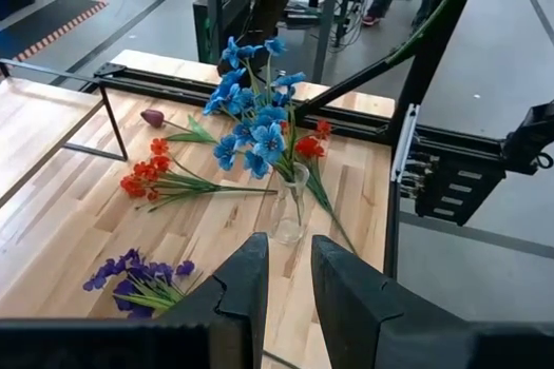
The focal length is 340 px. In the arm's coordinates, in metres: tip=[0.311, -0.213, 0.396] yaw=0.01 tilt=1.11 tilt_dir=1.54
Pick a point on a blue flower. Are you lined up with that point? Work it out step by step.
Blue flower: at (268, 148)
Spot straight below the gripper: below the picture
Gap right in the picture ≈ 0.003 m
Gap up in the picture ≈ 0.189 m
Picture right, in the arm's axes = (cos(yaw), sin(yaw)) = (cos(0.01), sin(0.01)) = (1.000, 0.010)
Picture up, in the arm's axes = (-sin(yaw), cos(yaw)) = (-0.010, 1.000)
Move = gap right × picture right + gap up × picture up = 0.003 × (1.000, 0.010) + 0.189 × (-0.010, 1.000) = (0.001, 0.189) m
New position = tip + move = (0.311, -0.213) + (0.001, 0.189) = (0.312, -0.024) m
Distance to move = √(0.001² + 0.189²) = 0.189 m
Lined up (within 0.02 m)? 0.189 ≥ 0.02, so no
